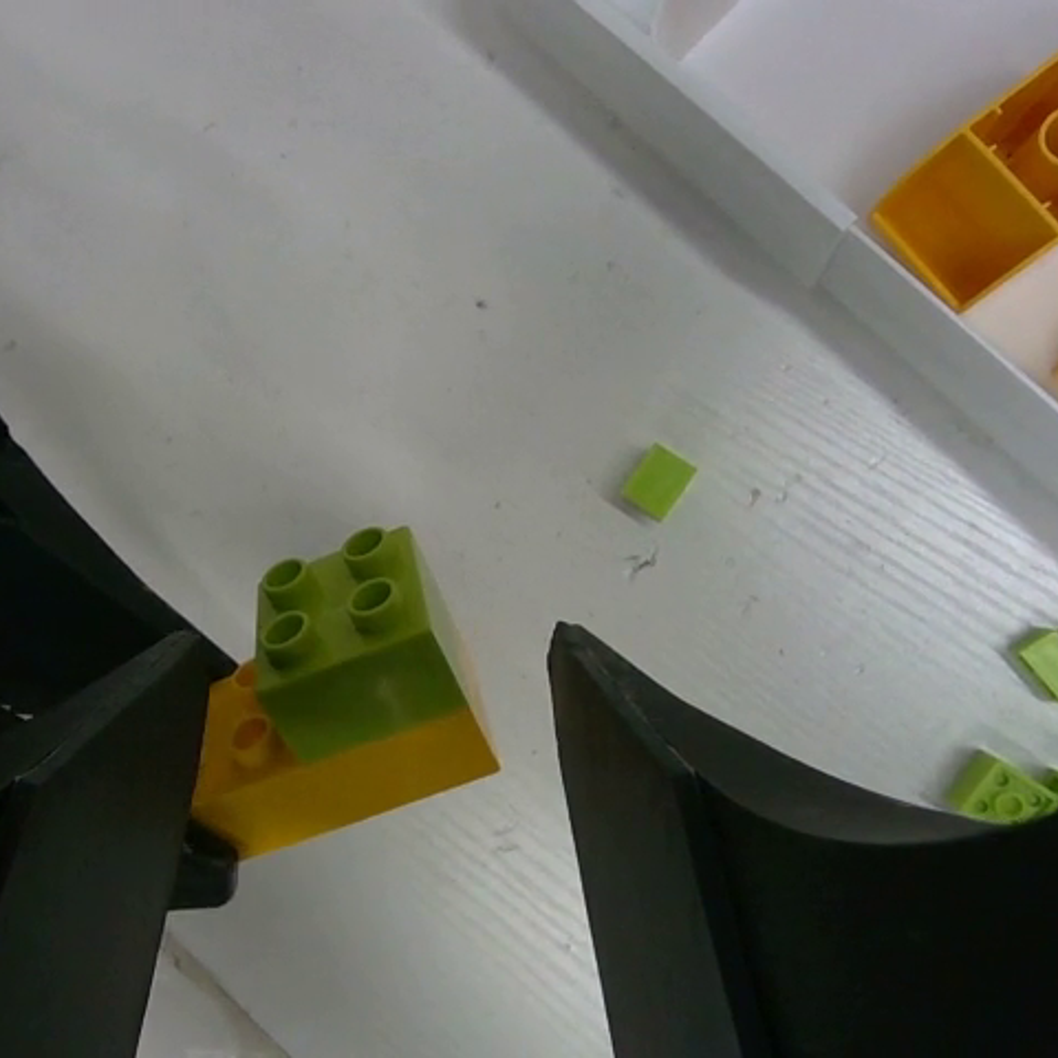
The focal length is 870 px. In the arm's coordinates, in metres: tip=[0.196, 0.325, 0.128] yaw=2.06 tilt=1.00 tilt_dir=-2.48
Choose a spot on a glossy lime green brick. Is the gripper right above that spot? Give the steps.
Glossy lime green brick: pixel (355, 640)
Spot straight below the gripper: (377, 647)
Error right in the image ≈ -0.002 m
Error up in the image ≈ 0.001 m
Image right, in the arm's axes = (cos(yaw), sin(yaw)) = (cos(2.06), sin(2.06)) = (-0.470, 0.883)
Image up, in the arm's axes = (-sin(yaw), cos(yaw)) = (-0.883, -0.470)
Move = error right * image right + error up * image up = -0.002 * (-0.470, 0.883) + 0.001 * (-0.883, -0.470) = (0.000, -0.002) m
New position = tip + move = (0.196, 0.325) + (0.000, -0.002) = (0.196, 0.323) m
Distance to move = sqrt(0.000^2 + (-0.002)^2) = 0.002 m
Lined up (within 0.02 m)? 0.002 < 0.02, so yes
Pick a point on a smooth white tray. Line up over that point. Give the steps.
Smooth white tray: pixel (792, 109)
Spot straight below the gripper: (377, 647)
Error right in the image ≈ 0.087 m
Error up in the image ≈ 0.137 m
Image right, in the arm's axes = (cos(yaw), sin(yaw)) = (cos(2.06), sin(2.06)) = (-0.470, 0.883)
Image up, in the arm's axes = (-sin(yaw), cos(yaw)) = (-0.883, -0.470)
Move = error right * image right + error up * image up = 0.087 * (-0.470, 0.883) + 0.137 * (-0.883, -0.470) = (-0.162, 0.012) m
New position = tip + move = (0.196, 0.325) + (-0.162, 0.012) = (0.034, 0.337) m
Distance to move = sqrt((-0.162)^2 + 0.012^2) = 0.162 m
Lined up before moving (within 0.02 m)? 0.162 >= 0.02, so no
